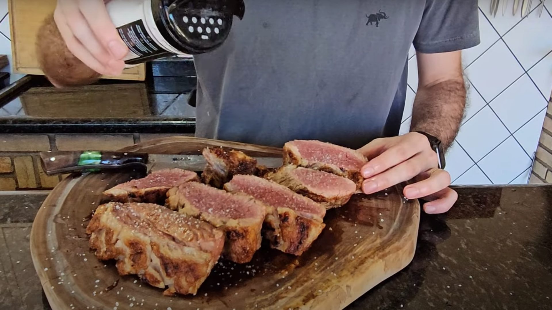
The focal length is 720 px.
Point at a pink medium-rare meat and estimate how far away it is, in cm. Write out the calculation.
Location: (155, 244)
Endpoints: (89, 223), (215, 263)
Apparent span = sqrt((215 - 89)^2 + (263 - 223)^2) = 132 px
Physical span: about 12.2 cm
Distance = focal length * physical span / apparent span = 720 * 12.2 / 132 = 66.5 cm
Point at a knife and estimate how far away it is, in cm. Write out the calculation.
Location: (127, 160)
Endpoints: (41, 160), (281, 162)
Apparent span = sqrt((281 - 41)^2 + (162 - 160)^2) = 240 px
Physical span: about 26.7 cm
Distance = focal length * physical span / apparent span = 720 * 26.7 / 240 = 80.1 cm
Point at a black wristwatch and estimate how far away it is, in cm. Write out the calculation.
Location: (436, 147)
Endpoints: (423, 131), (444, 168)
Apparent span = sqrt((444 - 423)^2 + (168 - 131)^2) = 43 px
Physical span: about 5.0 cm
Distance = focal length * physical span / apparent span = 720 * 5.0 / 43 = 83.7 cm
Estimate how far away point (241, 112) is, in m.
0.897
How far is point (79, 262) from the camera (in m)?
0.669
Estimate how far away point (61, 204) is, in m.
0.739
